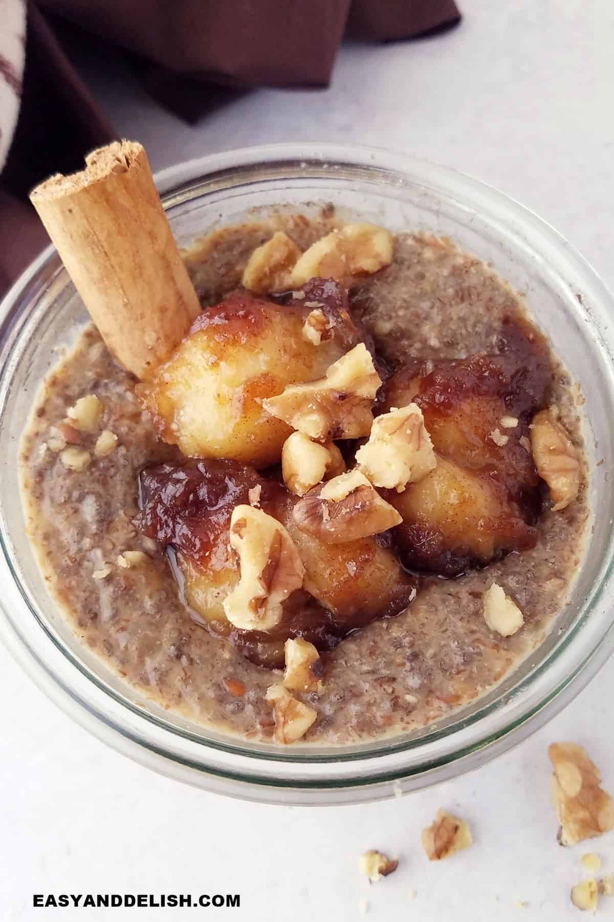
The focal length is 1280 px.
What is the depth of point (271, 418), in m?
0.198
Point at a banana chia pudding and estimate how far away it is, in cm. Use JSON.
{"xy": [317, 488], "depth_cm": 19.0}
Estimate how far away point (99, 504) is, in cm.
20.3
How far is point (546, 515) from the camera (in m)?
0.206
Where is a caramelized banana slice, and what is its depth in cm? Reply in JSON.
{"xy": [237, 379], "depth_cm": 19.8}
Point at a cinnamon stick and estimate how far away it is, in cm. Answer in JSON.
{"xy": [121, 254], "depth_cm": 19.6}
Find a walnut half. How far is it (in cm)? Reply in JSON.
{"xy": [261, 570], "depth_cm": 18.4}
